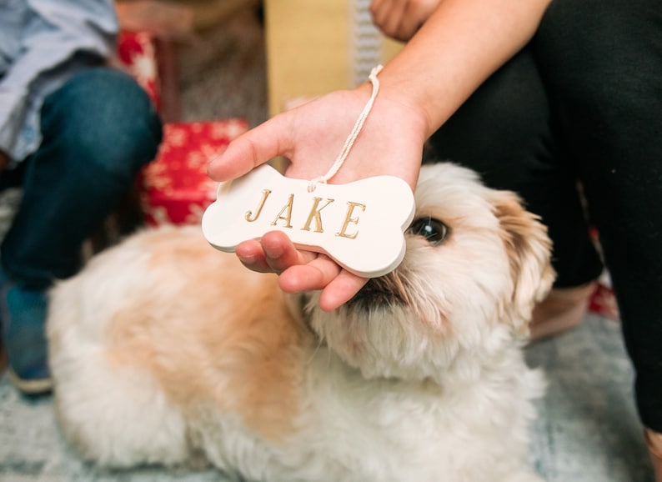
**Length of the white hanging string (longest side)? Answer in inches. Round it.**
3 in

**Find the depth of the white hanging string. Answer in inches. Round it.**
21 in

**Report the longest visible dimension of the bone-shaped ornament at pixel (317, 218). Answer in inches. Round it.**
4 in

